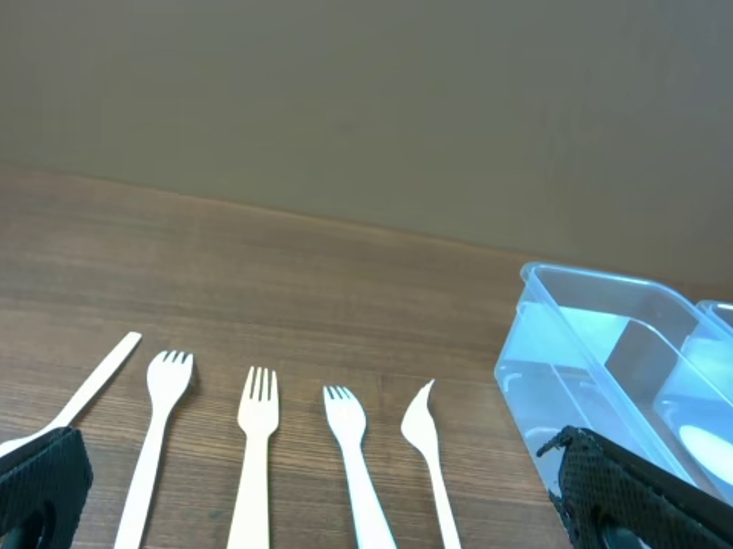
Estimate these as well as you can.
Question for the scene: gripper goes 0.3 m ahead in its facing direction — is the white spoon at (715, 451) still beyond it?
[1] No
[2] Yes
[1] No
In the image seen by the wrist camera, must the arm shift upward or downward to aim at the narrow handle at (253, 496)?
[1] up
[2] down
[2] down
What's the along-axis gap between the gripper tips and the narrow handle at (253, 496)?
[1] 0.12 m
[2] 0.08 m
[1] 0.12 m
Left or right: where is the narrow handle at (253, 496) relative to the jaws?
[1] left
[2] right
[1] left
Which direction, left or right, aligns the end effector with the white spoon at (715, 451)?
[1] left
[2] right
[2] right
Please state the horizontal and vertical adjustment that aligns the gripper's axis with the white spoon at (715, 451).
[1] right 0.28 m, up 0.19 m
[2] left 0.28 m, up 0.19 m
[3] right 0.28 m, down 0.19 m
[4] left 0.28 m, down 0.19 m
[3] right 0.28 m, down 0.19 m
